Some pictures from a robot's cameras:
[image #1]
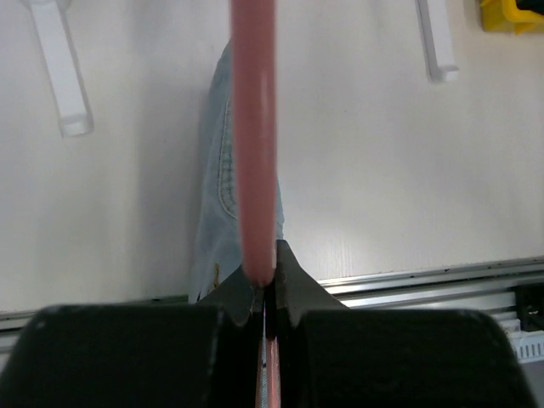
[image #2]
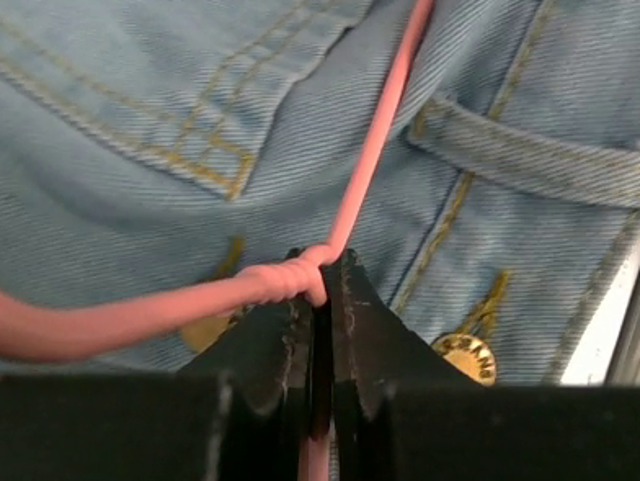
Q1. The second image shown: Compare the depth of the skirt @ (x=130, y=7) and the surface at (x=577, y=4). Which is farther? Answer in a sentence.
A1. Seen from the camera, of the skirt @ (x=130, y=7) and the surface at (x=577, y=4) the further one is the skirt @ (x=130, y=7).

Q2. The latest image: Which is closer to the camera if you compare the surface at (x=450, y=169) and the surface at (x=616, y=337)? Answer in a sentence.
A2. For the surface at (x=450, y=169) versus the surface at (x=616, y=337), closer to the camera is the surface at (x=450, y=169).

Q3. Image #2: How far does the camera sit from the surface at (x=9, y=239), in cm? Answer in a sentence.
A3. Relative to the camera, the surface at (x=9, y=239) sits at a depth of 15.7 cm.

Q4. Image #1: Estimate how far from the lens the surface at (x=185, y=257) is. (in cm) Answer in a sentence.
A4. From where the picture was taken, the surface at (x=185, y=257) is about 42.2 cm away.

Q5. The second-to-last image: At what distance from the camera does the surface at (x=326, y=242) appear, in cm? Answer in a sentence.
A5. The photo places the surface at (x=326, y=242) at a depth of 45.7 cm.

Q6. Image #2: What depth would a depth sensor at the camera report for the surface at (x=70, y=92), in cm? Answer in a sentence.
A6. The camera is separated from the surface at (x=70, y=92) by 16.4 cm.

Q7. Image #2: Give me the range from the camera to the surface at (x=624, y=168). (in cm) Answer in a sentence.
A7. The surface at (x=624, y=168) has a depth from the camera of 14.0 cm.

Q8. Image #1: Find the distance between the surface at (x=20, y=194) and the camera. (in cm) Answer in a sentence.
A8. From where the picture was taken, the surface at (x=20, y=194) is about 39.2 cm away.

